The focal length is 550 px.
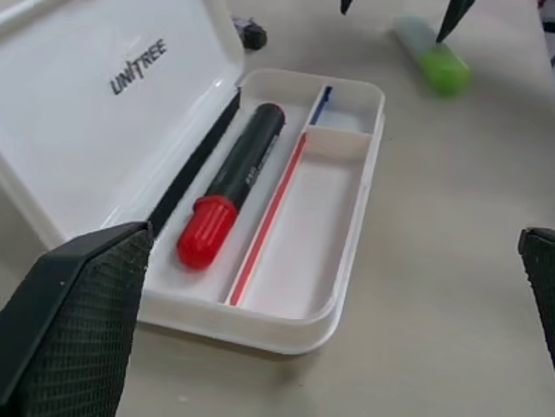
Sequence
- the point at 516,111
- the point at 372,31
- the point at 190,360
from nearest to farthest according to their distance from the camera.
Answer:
the point at 190,360 < the point at 516,111 < the point at 372,31

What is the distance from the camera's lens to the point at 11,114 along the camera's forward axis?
173 mm

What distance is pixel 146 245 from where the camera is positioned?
0.104m

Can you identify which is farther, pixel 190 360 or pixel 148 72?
pixel 148 72

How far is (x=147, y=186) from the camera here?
22.8cm

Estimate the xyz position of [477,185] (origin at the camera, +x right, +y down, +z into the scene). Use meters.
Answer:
(0.098, -0.011, 0.265)

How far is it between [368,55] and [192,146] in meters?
0.179

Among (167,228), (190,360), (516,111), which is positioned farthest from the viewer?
(516,111)

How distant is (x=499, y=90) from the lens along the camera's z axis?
349 mm

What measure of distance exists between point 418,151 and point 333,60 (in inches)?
4.47

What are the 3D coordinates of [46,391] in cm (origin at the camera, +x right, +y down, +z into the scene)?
(-2.6, 2.1, 6.3)

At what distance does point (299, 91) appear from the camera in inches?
12.63

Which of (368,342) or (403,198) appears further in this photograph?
(403,198)

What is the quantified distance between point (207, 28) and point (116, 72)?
8.4 cm

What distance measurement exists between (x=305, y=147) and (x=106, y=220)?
11.6 centimetres

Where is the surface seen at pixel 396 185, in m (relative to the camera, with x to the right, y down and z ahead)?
(0.057, -0.011, 0.263)

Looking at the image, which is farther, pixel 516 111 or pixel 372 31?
pixel 372 31

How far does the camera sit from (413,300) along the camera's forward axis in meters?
0.207

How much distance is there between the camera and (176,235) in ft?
0.756

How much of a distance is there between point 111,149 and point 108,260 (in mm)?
139

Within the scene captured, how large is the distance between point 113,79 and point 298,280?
107 mm

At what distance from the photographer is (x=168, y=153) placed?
0.804 feet

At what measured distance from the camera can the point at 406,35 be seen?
391 mm
